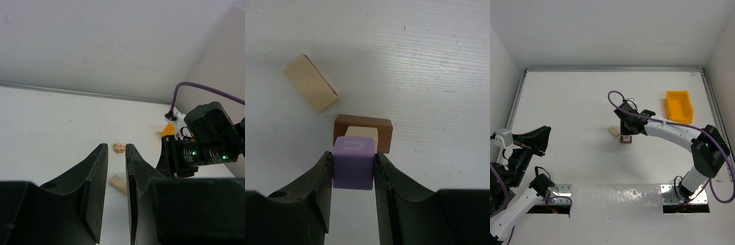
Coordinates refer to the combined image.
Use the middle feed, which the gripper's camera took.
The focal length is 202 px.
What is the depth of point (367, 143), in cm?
14.6
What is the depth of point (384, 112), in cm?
22.6
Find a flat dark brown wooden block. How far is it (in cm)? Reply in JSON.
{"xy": [364, 124], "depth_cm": 20.4}
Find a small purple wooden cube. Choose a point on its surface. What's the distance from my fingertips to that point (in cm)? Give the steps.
Where the fingertips would meet: at (353, 155), depth ≈ 14.9 cm
Small purple wooden cube: at (353, 167), depth ≈ 13.5 cm
Ahead = object depth - fingertip depth = 13.5 - 14.9 = -1.4 cm
Right of the fingertips ≈ 0.0 cm
Down from the fingertips ≈ 0.6 cm
Distance = sqrt(ahead^2 + right^2 + down^2) = sqrt((-1.4)^2 + 0.0^2 + 0.6^2) = 1.5 cm
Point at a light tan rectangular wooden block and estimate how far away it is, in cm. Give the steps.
Location: (310, 82)
Edge pixels: (292, 61), (328, 106)
Apparent span = sqrt((328 - 292)^2 + (106 - 61)^2) = 58 px
Physical span ≈ 6.0 cm
Distance from the camera = focal length * physical span / apparent span = 202 * 6.0 / 58 = 20.9 cm
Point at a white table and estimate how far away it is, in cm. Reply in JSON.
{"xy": [456, 61], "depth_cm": 20.6}
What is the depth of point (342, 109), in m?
0.229
